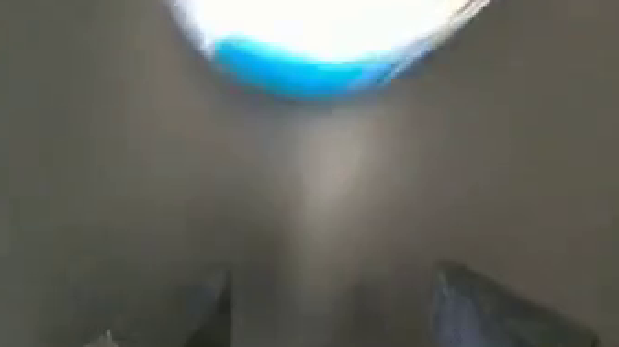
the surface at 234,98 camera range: 15.4 centimetres
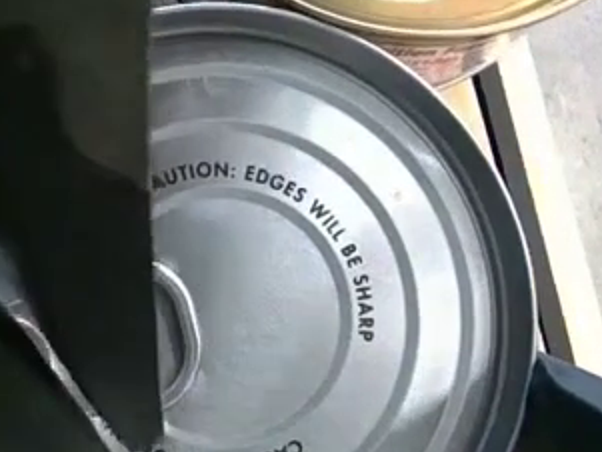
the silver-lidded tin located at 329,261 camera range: 9.2 centimetres
